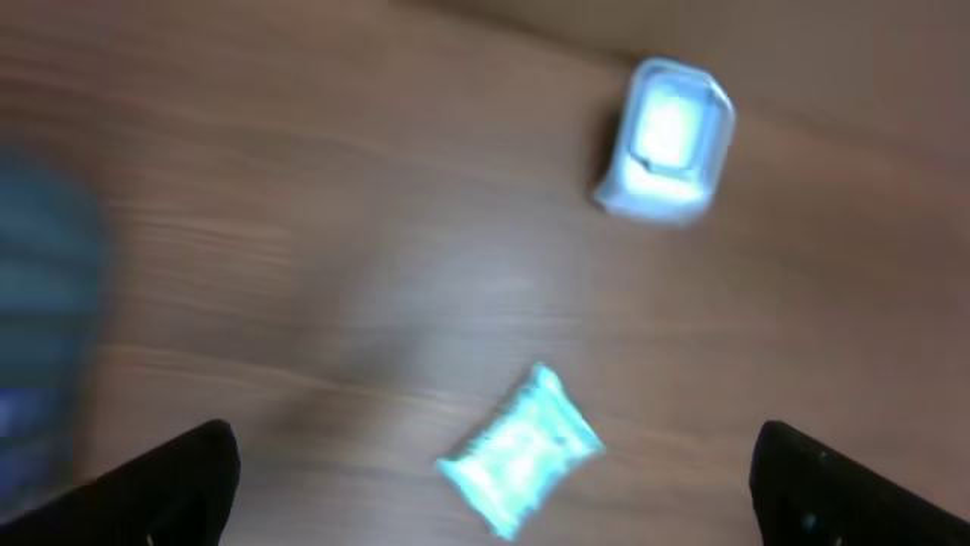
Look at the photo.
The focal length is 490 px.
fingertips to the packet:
14.2 inches
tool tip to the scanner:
16.6 inches
